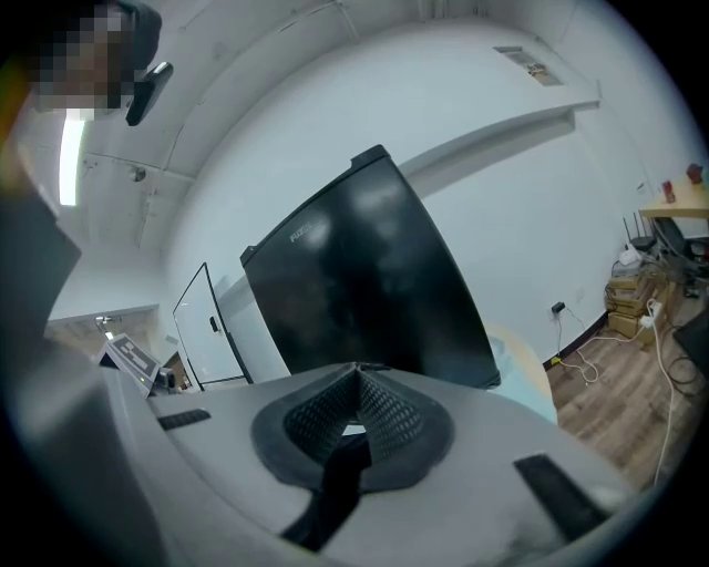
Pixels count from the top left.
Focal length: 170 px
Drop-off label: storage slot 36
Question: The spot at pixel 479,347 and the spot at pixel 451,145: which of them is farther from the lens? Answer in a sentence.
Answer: Ranking the spot at pixel 479,347 and the spot at pixel 451,145 by depth, the farther comes out as the spot at pixel 451,145.

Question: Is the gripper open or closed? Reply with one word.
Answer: Closed

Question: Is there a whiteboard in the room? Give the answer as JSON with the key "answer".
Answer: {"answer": "yes"}

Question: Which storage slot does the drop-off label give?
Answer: Slot 36

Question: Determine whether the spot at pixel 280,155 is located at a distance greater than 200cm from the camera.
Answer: no

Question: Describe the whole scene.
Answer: A tilted fisheye view shows a room with white walls and a large, dark, glossy appliance-like object in the middle. A framed whiteboard and a grey device are on the left, with a bright ceiling light above. On the right, cables and a stack of brown boxes sit near a light wooden table on a wood-look floor.

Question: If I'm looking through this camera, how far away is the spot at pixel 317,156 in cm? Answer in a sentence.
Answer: The spot at pixel 317,156 lies at roughly 83.1cm from the camera.

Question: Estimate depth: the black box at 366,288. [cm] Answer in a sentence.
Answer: Relative to the camera, the black box at 366,288 sits at a depth of 26.3cm.

